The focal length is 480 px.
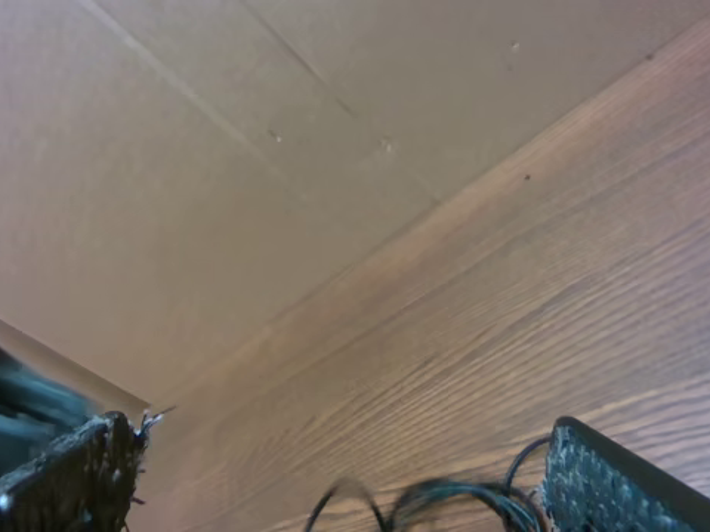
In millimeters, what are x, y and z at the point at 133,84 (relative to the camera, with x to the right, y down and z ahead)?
(-290, -238, 622)

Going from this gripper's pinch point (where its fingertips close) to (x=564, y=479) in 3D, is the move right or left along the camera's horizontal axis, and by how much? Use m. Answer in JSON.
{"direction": "right", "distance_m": 0.039}

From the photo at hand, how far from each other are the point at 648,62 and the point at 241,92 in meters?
0.480

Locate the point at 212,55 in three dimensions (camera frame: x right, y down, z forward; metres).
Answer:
(-0.176, -0.260, 0.587)

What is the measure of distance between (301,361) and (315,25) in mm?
447

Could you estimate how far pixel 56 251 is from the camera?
0.828 meters

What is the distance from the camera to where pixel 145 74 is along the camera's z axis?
0.612 metres

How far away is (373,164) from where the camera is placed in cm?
66.2

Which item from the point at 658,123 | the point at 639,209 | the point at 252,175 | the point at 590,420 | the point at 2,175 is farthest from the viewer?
the point at 2,175

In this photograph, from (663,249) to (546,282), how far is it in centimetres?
10.0

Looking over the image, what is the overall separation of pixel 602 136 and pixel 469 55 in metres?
0.176

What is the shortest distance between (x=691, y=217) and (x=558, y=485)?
38.4cm

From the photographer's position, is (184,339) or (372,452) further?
(184,339)

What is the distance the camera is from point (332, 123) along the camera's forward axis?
2.066 feet

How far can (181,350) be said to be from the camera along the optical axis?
0.967 m

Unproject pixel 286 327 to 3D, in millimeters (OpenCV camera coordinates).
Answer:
(-116, 103, 810)

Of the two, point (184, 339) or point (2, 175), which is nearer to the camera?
point (2, 175)

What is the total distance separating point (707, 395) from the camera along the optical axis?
0.996ft

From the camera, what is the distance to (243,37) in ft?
1.872

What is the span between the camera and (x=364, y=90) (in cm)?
59.8

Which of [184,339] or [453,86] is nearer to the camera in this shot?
[453,86]

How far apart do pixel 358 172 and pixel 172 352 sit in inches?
22.56

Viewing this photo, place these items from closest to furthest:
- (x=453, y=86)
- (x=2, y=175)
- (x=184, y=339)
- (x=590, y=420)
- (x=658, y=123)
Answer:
(x=590, y=420) → (x=658, y=123) → (x=453, y=86) → (x=2, y=175) → (x=184, y=339)

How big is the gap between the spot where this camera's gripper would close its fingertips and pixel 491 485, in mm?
328

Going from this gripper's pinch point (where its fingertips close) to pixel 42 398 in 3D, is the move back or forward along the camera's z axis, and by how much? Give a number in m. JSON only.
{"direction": "forward", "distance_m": 0.084}

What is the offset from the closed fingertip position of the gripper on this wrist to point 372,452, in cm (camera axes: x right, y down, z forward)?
(1.8, 15.5, 39.2)

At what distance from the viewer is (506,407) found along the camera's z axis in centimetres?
40.6
